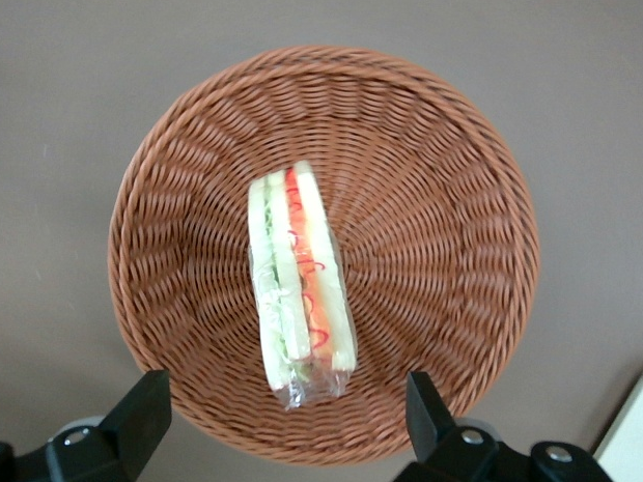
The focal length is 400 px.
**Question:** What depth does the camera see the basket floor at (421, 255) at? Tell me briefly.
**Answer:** It's roughly 31.5 cm from the lens.

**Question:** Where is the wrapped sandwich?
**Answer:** In the basket

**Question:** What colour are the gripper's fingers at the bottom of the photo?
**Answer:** Black

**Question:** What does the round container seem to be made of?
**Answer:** It seems to be made of woven wicker.

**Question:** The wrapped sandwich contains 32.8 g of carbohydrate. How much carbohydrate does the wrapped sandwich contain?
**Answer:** 32.8 g

